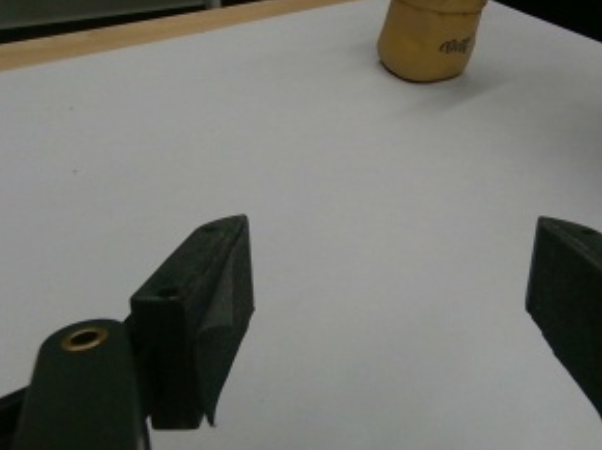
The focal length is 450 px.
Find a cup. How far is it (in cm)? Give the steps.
Location: (430, 32)
Endpoints: (388, 12), (474, 36)
Apparent span = √((474 - 388)² + (36 - 12)²) = 89 px
Physical span ≈ 7.6 cm
Depth = focal length · physical span / apparent span = 450 · 7.6 / 89 = 38.4 cm
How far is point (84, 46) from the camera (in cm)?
41.5
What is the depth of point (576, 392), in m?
0.19
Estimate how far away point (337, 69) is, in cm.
39.8
